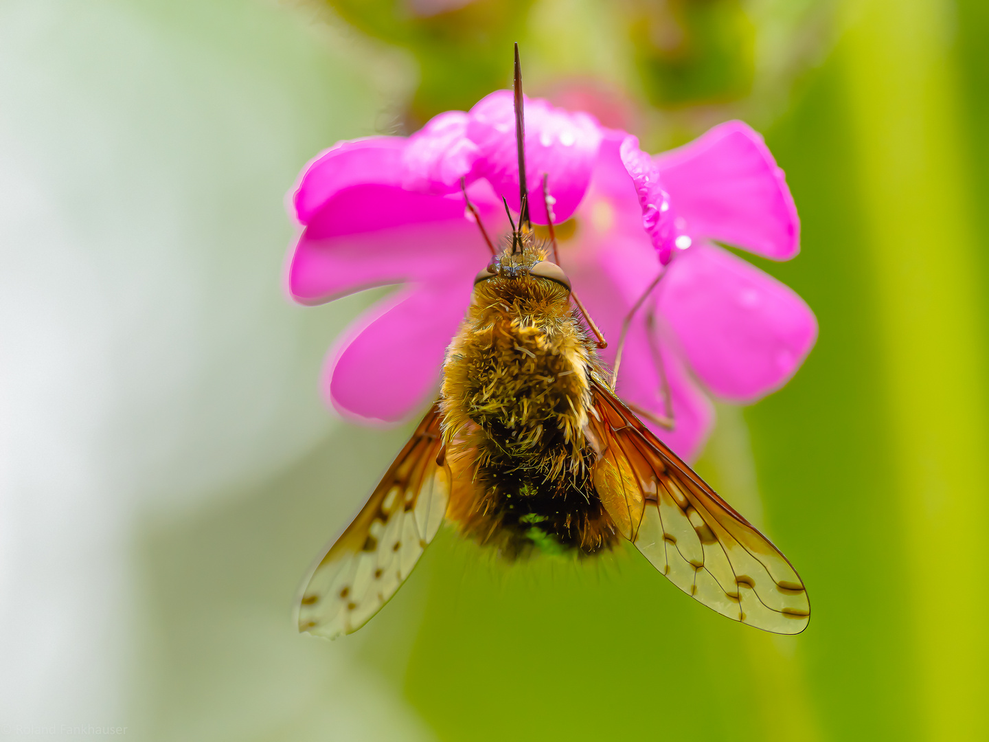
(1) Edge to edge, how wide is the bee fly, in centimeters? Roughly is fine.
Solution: Probably around 2 cm.
